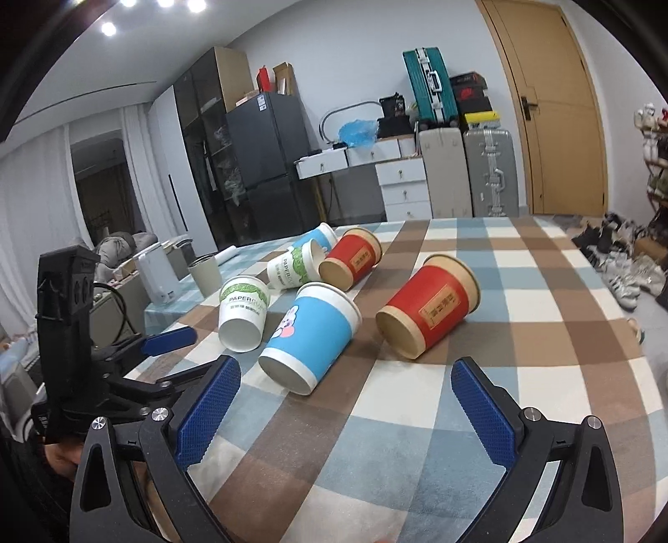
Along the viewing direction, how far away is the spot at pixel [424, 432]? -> 0.161m or so.
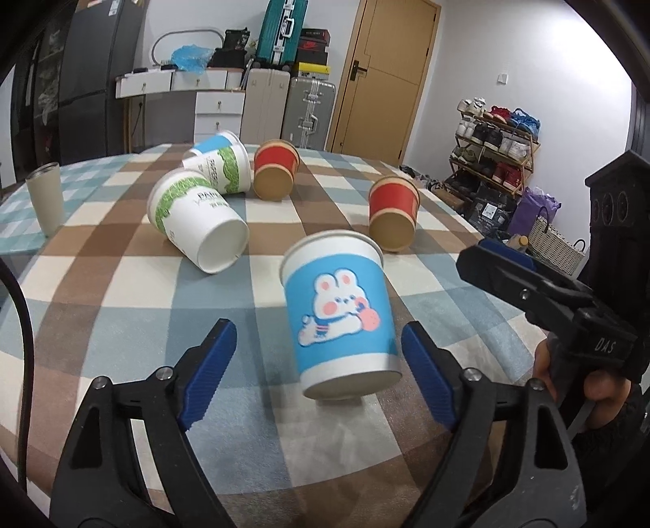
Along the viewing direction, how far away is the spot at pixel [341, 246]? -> 0.140m or so.
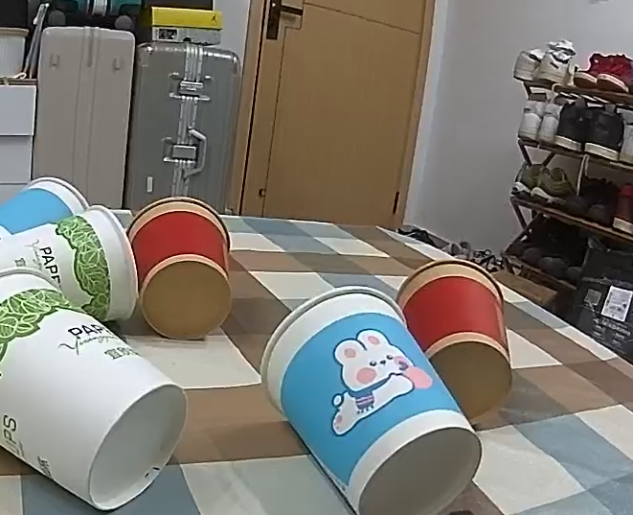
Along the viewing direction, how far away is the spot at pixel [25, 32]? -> 1.963m or so.
